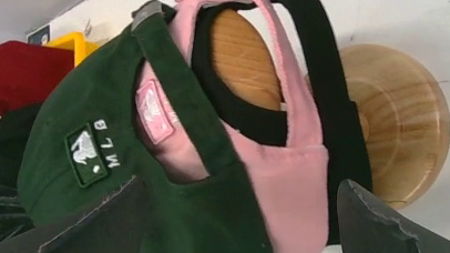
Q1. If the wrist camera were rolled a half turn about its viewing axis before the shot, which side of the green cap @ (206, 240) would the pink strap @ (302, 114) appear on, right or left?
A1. Left.

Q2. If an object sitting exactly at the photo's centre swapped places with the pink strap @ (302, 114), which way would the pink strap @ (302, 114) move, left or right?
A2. Left.

